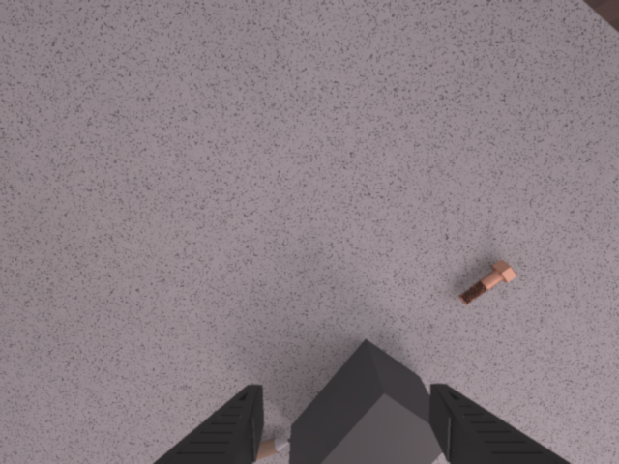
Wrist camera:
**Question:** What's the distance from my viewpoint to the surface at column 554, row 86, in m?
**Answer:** Estimated at 0.190 meters.

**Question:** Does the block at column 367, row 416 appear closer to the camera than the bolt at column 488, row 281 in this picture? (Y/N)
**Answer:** Y.

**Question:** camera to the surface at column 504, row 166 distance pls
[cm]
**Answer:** That's 19.8 centimeters.

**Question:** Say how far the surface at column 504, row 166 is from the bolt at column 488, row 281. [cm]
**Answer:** The distance is about 6.9 centimeters.

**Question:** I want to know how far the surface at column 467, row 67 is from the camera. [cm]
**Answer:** Roughly 18.7 centimeters from the viewpoint.

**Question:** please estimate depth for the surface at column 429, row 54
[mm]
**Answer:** Looks like 186 millimeters.

